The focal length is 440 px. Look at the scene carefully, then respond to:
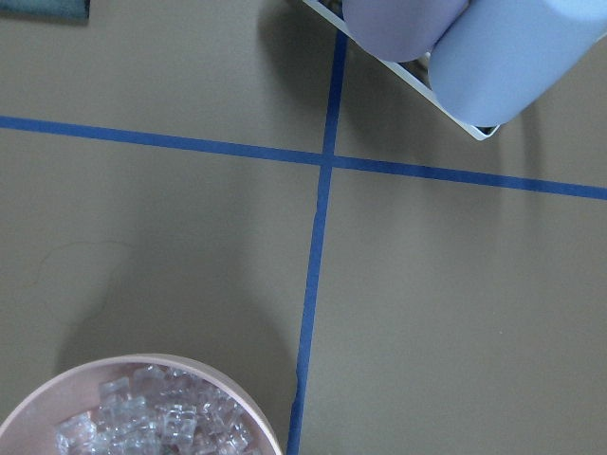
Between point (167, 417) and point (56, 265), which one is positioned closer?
point (167, 417)

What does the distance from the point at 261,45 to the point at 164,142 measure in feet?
0.382

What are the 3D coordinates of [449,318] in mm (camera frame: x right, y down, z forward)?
(123, 78, 373)

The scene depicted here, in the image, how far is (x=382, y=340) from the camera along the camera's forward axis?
14.62 inches

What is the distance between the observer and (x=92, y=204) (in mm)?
369

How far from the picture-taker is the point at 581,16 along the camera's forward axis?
0.214m

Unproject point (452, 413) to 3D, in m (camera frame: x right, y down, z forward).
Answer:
(0.125, 0.159, 0.371)

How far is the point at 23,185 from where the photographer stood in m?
0.368

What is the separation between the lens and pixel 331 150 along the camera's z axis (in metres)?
0.374

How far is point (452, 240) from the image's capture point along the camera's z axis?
0.374m

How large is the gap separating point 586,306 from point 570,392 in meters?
0.075

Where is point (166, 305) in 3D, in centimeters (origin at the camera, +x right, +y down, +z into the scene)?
(-11.6, 6.7, 36.8)

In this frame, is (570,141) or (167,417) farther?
(570,141)

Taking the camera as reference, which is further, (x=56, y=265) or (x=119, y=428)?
(x=56, y=265)

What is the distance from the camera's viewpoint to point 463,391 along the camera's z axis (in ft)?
1.219

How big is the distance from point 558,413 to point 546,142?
232 mm

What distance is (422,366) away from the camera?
14.62 inches

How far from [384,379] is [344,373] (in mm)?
34

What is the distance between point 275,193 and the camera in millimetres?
372

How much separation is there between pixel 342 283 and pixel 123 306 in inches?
7.28

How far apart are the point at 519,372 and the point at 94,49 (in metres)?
0.454
